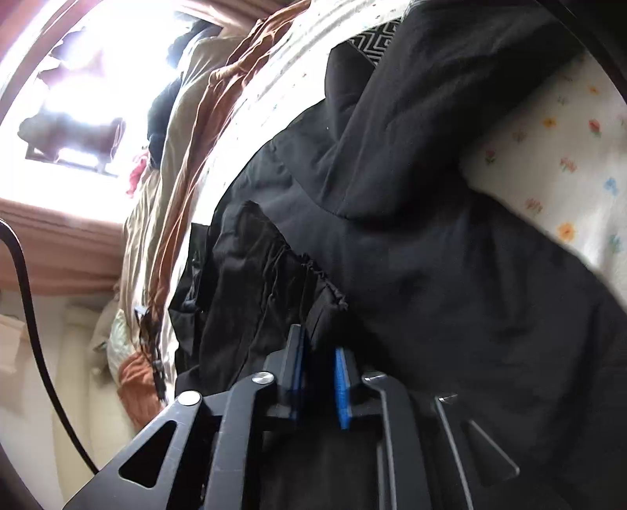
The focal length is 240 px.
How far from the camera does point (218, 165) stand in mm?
366

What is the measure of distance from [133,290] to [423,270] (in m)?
1.146

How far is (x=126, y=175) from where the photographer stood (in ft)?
3.757

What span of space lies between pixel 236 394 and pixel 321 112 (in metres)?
0.202

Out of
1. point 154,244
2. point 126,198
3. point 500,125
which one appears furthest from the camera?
point 126,198

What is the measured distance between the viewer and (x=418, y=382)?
0.087 m

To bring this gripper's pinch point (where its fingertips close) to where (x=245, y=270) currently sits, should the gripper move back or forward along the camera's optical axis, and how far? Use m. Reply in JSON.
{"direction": "forward", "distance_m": 0.048}

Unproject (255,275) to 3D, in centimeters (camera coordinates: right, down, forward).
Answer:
(-4.4, 0.4, 17.1)

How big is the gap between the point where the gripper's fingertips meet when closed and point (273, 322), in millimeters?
36

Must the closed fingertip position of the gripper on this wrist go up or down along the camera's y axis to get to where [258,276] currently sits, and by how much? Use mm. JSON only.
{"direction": "up", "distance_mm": 32}

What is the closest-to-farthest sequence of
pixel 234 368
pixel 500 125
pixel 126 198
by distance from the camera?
pixel 500 125
pixel 234 368
pixel 126 198

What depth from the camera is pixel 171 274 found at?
1.725 feet

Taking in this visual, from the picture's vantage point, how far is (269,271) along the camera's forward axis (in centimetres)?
16.0

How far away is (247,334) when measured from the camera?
181mm

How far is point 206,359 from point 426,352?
0.206 meters

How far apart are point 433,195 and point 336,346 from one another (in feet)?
0.260

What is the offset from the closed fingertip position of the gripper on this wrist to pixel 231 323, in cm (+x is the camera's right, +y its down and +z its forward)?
(-7.3, 0.8, 6.4)

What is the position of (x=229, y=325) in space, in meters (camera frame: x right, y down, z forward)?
(-0.075, 0.047, 0.195)

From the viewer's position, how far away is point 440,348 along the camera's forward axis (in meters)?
0.082

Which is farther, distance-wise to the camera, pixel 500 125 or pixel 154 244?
pixel 154 244

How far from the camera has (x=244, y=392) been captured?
0.067 meters

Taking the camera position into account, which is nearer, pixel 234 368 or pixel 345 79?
pixel 345 79

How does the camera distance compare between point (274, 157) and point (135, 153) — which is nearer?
point (274, 157)

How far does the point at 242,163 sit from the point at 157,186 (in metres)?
0.856

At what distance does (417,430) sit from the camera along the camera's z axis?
0.051 metres

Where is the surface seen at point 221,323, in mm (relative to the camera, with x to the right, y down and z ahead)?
(-84, 47, 199)

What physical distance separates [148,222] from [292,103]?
3.132ft
